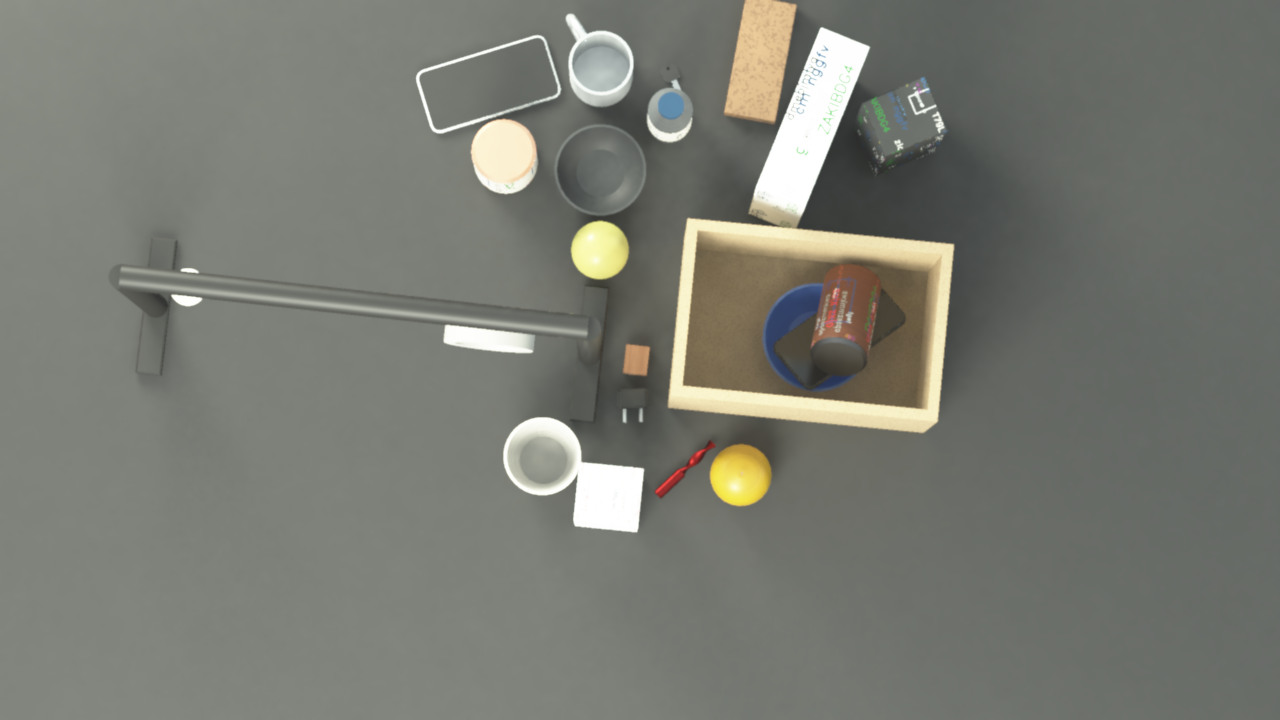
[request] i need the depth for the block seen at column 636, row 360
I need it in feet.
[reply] 17.0
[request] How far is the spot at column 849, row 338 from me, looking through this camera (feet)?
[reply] 16.5
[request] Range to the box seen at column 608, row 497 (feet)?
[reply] 16.5
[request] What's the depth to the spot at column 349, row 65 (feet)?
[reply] 17.2
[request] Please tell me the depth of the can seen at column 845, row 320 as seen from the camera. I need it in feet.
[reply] 16.6
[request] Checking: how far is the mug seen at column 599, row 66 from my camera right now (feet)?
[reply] 17.2
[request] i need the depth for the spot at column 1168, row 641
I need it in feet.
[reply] 17.1
